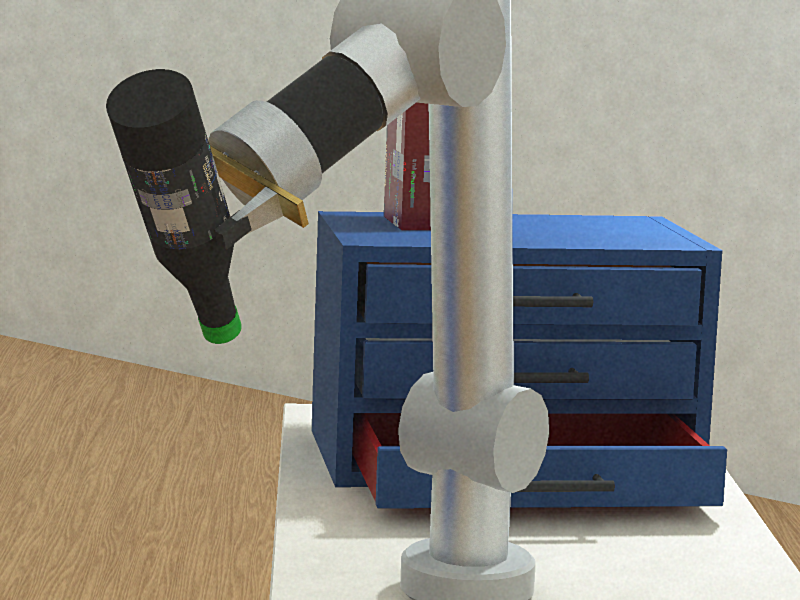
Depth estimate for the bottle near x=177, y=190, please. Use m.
1.42
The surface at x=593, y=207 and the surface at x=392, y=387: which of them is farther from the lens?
surface at x=593, y=207
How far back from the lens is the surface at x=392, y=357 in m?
2.16
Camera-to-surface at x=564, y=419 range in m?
2.32
